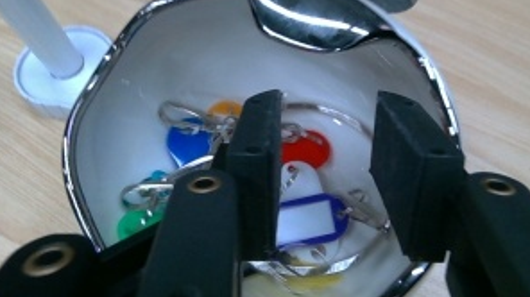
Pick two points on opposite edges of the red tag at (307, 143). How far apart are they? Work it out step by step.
Actual size ≈ 1.7 cm
Edge pixels: (304, 161), (310, 129)
Size in pixels = sqrt((310 - 304)^2 + (161 - 129)^2) = 33 px
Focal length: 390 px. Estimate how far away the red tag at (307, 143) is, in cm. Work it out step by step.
Distance from the camera = focal length * actual size / size in pixels = 390 * 1.7 / 33 = 20.1 cm
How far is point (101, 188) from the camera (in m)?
0.14
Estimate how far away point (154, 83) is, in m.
0.17
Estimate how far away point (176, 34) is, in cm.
15.2
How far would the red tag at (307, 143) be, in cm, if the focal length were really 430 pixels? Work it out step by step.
Distance from the camera = focal length * actual size / size in pixels = 430 * 1.7 / 33 = 22.2 cm
